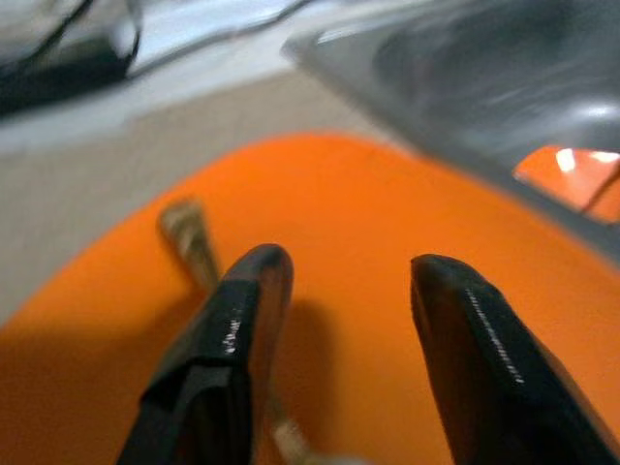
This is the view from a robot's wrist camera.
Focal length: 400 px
Question: Does the spot at pixel column 231, row 77 lie beyond 200 mm of the camera?
a) Yes
b) No
Answer: a

Question: The spot at pixel column 109, row 15 vs the spot at pixel column 246, row 384: is the first one farther from the camera?
a) Yes
b) No
Answer: a

Question: Which is at a greater distance from the camera, the spot at pixel column 202, row 278 or the spot at pixel column 50, row 55?
a) the spot at pixel column 202, row 278
b) the spot at pixel column 50, row 55
Answer: b

Question: how far away is the spot at pixel column 156, row 300 from the camera in this shot
a) 103 mm
b) 70 mm
c) 152 mm
Answer: c

Question: Give me the range from the camera to the spot at pixel column 17, row 222.
a) 216 mm
b) 315 mm
c) 671 mm
d) 460 mm
Answer: a

Question: What's the 3D distance the spot at pixel column 246, row 384 to the spot at pixel column 231, row 77?
a) 649 mm
b) 311 mm
Answer: b

Question: Can you measure the spot at pixel column 202, row 278 to the spot at pixel column 156, row 300 in mm?
Answer: 20 mm

